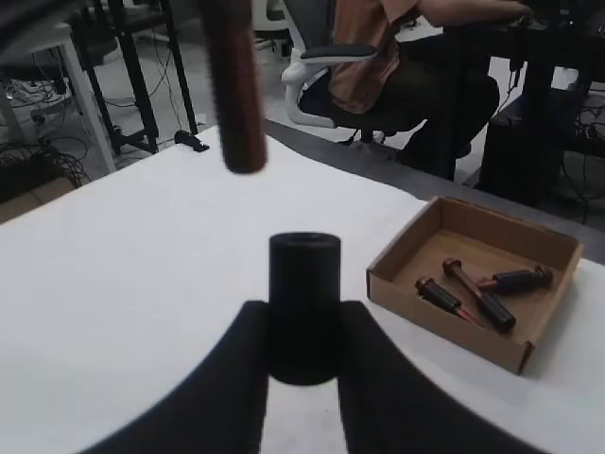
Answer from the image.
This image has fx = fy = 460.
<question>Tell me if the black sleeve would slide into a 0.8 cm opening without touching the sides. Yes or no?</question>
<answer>No</answer>
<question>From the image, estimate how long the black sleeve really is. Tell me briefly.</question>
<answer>Estimated 3.7 cm.</answer>
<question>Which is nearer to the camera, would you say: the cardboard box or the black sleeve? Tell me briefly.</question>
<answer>The black sleeve, it seems.</answer>
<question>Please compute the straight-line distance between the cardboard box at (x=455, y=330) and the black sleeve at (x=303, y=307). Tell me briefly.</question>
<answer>About 33.6 cm, straight-line.</answer>
